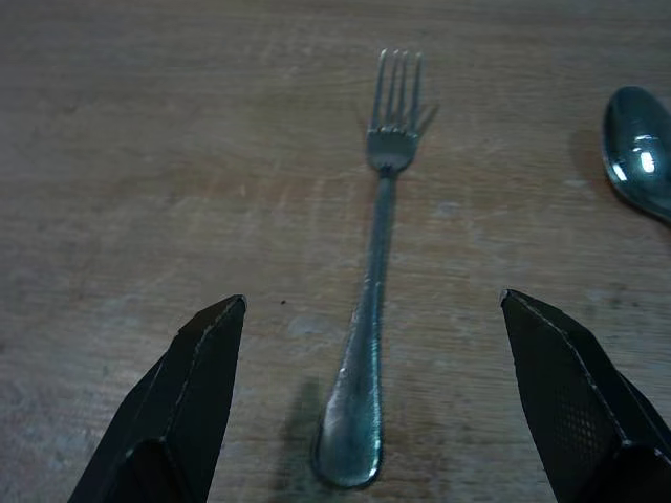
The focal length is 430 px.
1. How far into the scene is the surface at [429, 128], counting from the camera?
About 0.223 m.
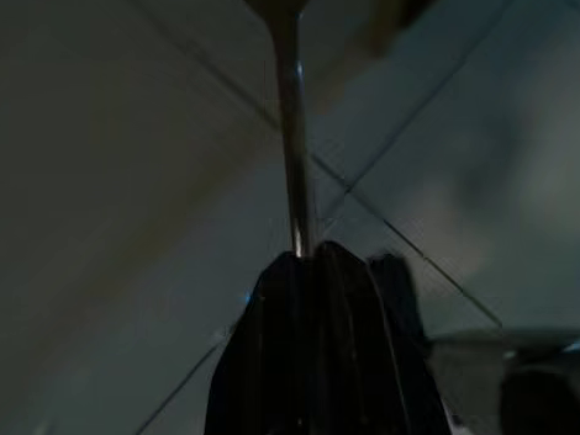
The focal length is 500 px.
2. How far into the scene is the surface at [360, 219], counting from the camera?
About 0.653 m.
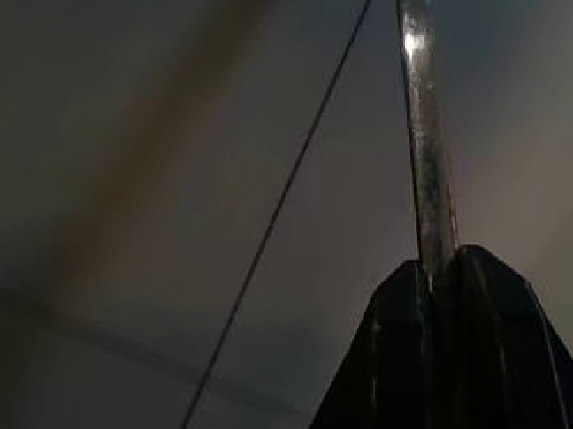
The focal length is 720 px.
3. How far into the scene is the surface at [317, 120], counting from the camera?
About 0.677 m.
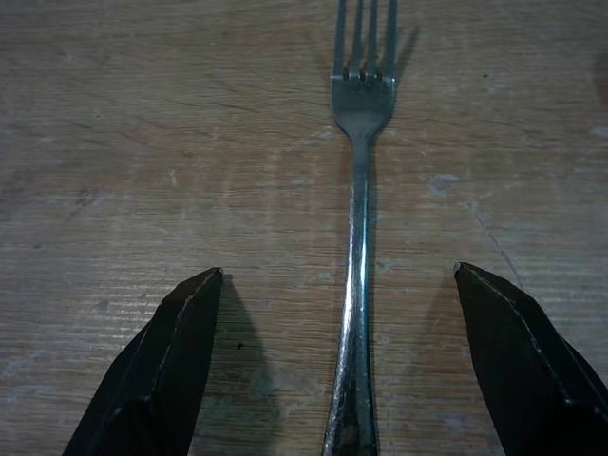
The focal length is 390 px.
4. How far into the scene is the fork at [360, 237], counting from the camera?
About 0.122 m.
